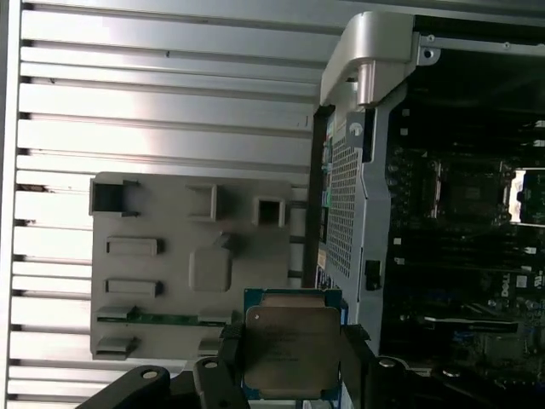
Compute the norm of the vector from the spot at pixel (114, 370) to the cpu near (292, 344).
Around 32.9 centimeters.
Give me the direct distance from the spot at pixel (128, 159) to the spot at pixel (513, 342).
47.6 centimeters or so.
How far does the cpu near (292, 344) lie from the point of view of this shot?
I'd say 14.6 centimeters.
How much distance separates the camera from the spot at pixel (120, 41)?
Approximately 36.9 centimeters.
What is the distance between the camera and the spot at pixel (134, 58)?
Close to 37.0 centimeters.
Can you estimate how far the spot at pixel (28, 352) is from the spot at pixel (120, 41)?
It comes to 36.5 centimeters.
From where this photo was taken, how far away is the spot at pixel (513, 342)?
It's about 37.2 centimeters away.
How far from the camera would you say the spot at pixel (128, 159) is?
Close to 37.4 centimeters.
